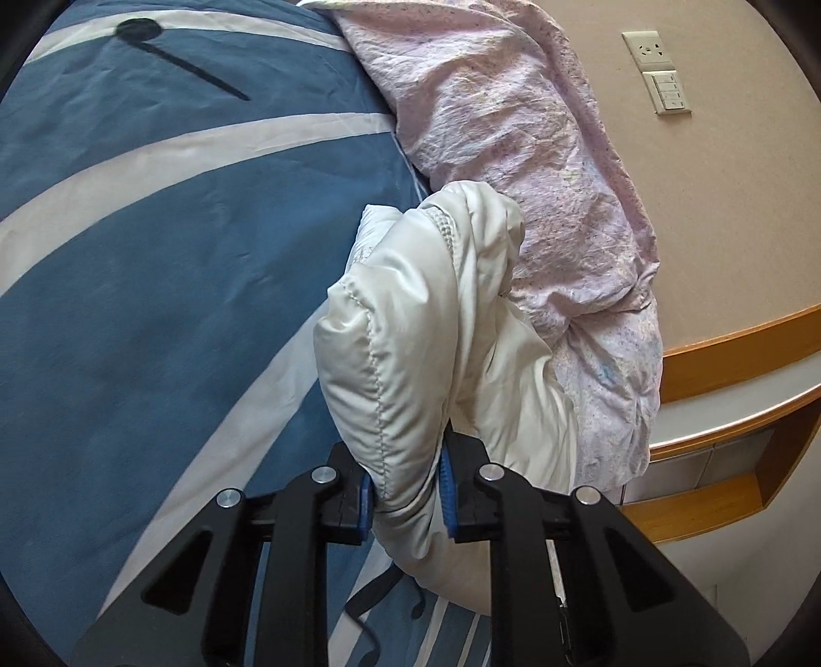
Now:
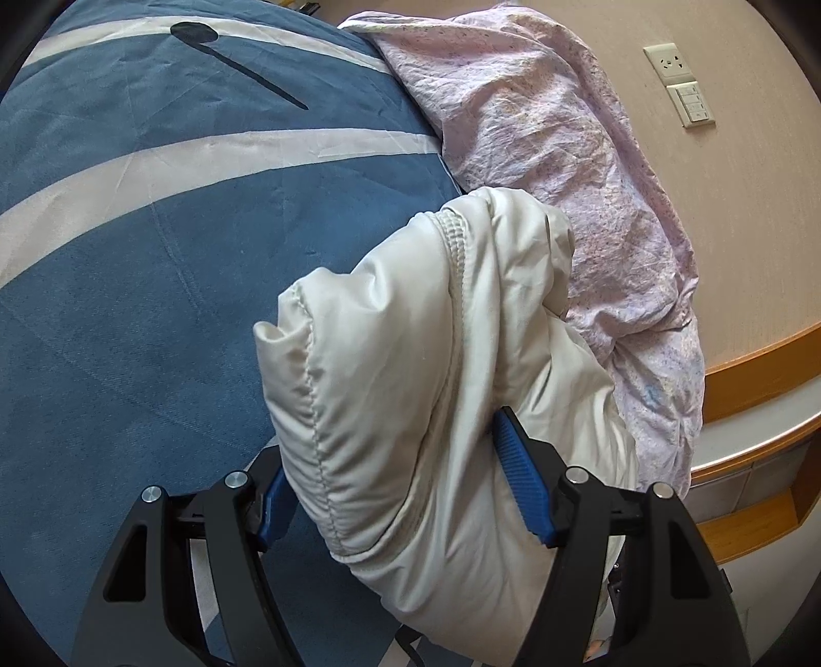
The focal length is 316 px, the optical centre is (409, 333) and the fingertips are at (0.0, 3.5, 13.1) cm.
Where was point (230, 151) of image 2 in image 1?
[164, 158]
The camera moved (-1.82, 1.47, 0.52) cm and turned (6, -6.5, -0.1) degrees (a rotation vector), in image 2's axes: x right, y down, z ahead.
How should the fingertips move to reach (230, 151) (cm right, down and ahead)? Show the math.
Match in image 1: (164, 158)
Lens distortion: too large to triangulate
Estimated depth: about 11.2 cm
Right of the camera: about -8.4 cm
Down from the camera: about -8.6 cm
From the fingertips = (right, down, depth) - fingertips = (-8.4, -8.6, 11.2) - (0.0, 3.5, 13.1) = (-8.4, -12.1, -1.9) cm
Between the fingers? no
